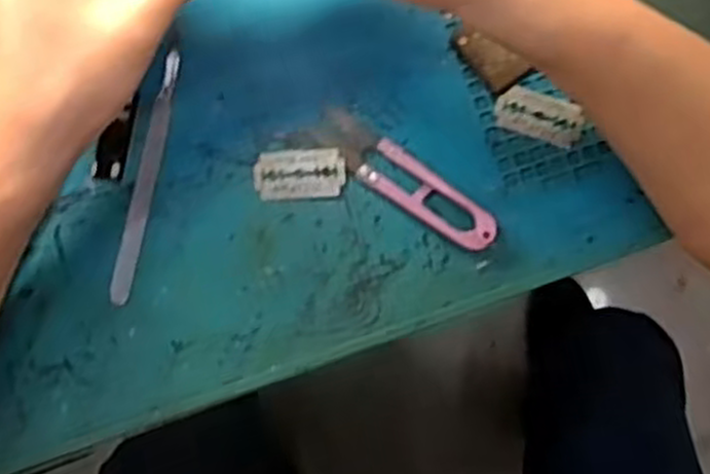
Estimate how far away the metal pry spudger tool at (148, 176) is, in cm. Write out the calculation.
Edge pixels: (177, 49), (116, 306)
Actual size parallel to the image plane ≈ 12.3 cm
Size in pixels = sqrt((177 - 116)^2 + (306 - 49)^2) = 264 px
Focal length ≈ 820 px
Depth = focal length * actual size / size in pixels = 820 * 12.3 / 264 = 38.2 cm
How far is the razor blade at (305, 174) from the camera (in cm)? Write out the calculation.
Edge pixels: (253, 177), (346, 172)
Actual size parallel to the image plane ≈ 4.4 cm
Size in pixels = sqrt((346 - 253)^2 + (177 - 172)^2) = 93 px
Depth = focal length * actual size / size in pixels = 820 * 4.4 / 93 = 38.8 cm
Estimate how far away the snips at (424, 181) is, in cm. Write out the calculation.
Edge pixels: (326, 126), (497, 240)
Actual size parallel to the image plane ≈ 9.5 cm
Size in pixels = sqrt((497 - 326)^2 + (240 - 126)^2) = 206 px
Depth = focal length * actual size / size in pixels = 820 * 9.5 / 206 = 37.8 cm
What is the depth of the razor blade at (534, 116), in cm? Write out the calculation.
Edge pixels: (495, 101), (586, 130)
Actual size parallel to the image plane ≈ 4.6 cm
Size in pixels = sqrt((586 - 495)^2 + (130 - 101)^2) = 96 px
Depth = focal length * actual size / size in pixels = 820 * 4.6 / 96 = 39.3 cm
